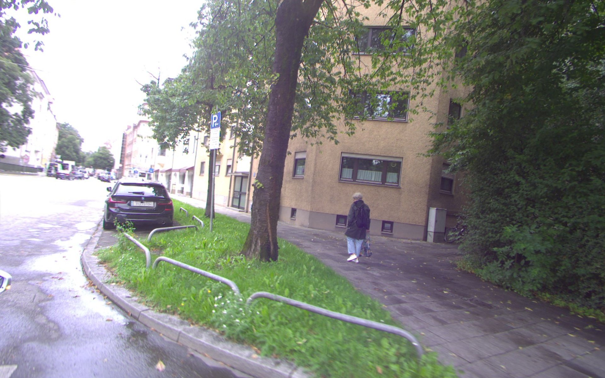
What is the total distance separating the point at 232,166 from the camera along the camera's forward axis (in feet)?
75.6

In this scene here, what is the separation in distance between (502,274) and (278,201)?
198 inches

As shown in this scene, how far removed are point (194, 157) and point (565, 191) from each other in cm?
3177

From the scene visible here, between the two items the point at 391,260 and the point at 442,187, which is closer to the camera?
the point at 391,260

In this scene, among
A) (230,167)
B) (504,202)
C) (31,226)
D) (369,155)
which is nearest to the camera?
(504,202)

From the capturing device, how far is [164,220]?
29.5 ft

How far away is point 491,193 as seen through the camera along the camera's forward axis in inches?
295

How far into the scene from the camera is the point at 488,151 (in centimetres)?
751

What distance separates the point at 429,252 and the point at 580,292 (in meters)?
4.45

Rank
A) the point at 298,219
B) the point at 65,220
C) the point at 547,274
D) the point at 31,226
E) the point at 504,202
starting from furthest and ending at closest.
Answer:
the point at 298,219 > the point at 65,220 > the point at 31,226 > the point at 504,202 > the point at 547,274

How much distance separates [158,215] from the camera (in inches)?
341

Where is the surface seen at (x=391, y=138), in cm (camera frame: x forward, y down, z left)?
(1355, -247, -381)

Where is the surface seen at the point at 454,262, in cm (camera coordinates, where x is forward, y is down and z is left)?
(890, 178, -430)

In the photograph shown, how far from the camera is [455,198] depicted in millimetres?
14257

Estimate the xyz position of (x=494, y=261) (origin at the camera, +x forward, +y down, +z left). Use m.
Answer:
(8.05, 1.60, -4.95)

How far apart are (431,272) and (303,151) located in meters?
9.43

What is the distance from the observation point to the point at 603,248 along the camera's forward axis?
16.7 ft

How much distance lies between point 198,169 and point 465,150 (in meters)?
26.4

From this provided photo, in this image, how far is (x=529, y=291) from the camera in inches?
237

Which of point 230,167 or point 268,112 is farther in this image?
point 230,167

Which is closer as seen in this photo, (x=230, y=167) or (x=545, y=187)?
(x=545, y=187)

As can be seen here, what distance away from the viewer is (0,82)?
41.0 metres

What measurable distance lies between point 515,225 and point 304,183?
9.04 meters
